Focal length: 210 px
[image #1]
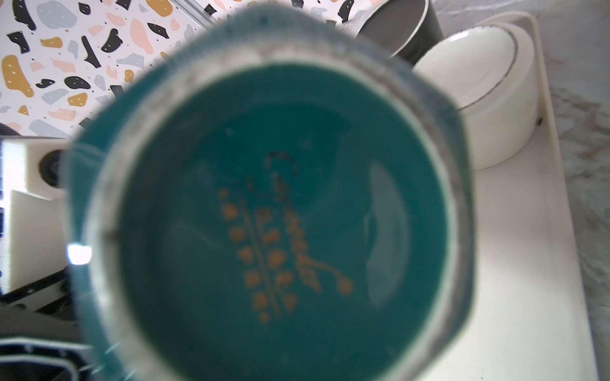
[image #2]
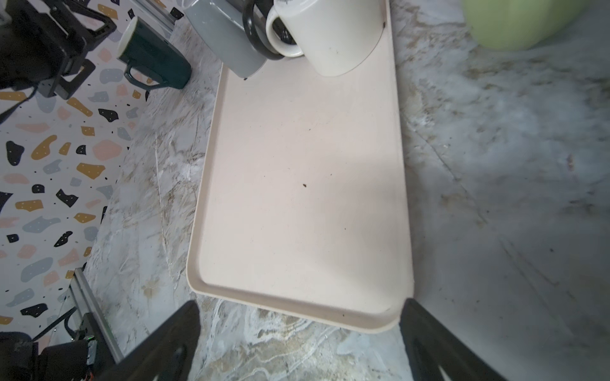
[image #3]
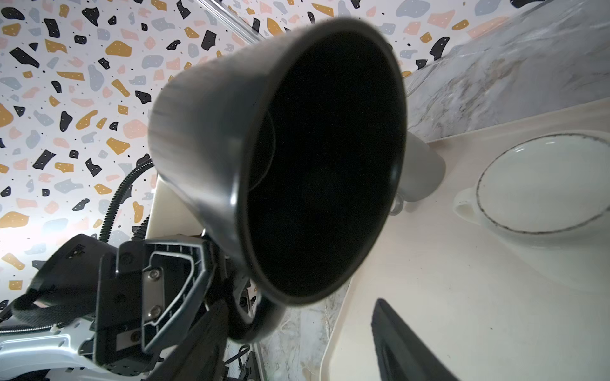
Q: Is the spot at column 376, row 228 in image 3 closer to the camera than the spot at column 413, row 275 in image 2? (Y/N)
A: Y
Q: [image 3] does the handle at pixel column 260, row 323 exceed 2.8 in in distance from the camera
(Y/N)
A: Y
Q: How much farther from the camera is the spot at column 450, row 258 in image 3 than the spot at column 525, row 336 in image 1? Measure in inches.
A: 3.8
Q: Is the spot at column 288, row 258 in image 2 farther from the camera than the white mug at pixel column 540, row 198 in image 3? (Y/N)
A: Y
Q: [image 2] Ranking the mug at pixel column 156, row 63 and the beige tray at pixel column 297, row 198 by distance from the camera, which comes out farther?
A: mug
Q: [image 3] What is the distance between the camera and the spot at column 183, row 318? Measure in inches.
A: 4.7
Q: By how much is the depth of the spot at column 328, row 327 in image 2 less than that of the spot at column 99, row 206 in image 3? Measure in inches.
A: 17.1
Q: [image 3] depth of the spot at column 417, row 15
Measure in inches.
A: 16.6
